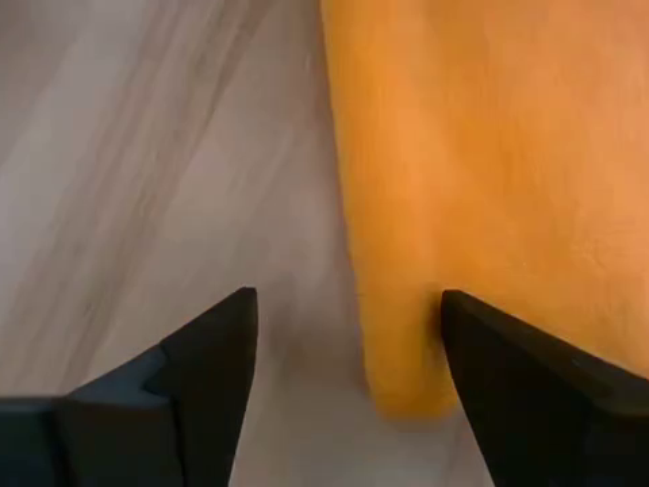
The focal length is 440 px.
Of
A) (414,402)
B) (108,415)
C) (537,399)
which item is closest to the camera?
(108,415)

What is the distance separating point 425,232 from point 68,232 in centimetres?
9.1

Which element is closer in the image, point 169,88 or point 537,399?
point 537,399

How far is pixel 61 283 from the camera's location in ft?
0.357

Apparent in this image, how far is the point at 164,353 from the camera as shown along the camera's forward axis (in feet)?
0.236

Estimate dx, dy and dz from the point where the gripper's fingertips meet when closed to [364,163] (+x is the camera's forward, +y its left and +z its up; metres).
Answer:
(0.001, -0.003, 0.039)

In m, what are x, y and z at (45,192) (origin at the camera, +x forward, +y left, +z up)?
(0.112, 0.073, 0.013)

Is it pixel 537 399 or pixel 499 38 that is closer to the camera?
pixel 537 399

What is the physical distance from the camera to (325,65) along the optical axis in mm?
124

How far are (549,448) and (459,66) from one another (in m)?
0.095

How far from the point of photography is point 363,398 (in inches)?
4.32

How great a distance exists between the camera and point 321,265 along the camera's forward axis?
114 millimetres

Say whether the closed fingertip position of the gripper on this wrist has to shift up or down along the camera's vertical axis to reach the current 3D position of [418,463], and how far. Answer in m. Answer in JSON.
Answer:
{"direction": "down", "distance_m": 0.036}

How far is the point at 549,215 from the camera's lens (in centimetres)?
11.4

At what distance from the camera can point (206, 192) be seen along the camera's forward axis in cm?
11.5

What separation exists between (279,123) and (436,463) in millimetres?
97

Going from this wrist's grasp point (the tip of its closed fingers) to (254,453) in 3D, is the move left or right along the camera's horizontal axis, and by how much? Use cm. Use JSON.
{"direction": "left", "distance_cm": 2.4}

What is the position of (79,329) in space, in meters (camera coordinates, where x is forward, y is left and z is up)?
(0.107, 0.062, -0.022)

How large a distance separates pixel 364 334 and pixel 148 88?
88 mm

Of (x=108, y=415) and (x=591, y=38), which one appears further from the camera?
(x=591, y=38)

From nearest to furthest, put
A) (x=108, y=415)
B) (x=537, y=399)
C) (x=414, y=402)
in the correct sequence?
(x=108, y=415), (x=537, y=399), (x=414, y=402)

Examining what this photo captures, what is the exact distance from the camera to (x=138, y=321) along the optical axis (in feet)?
0.357

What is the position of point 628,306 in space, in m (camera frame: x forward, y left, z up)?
(0.111, -0.076, -0.016)

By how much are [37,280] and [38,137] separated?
0.039 m

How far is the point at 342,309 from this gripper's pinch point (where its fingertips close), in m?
0.004

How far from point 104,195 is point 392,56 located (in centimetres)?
8.4

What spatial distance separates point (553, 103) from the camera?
120mm
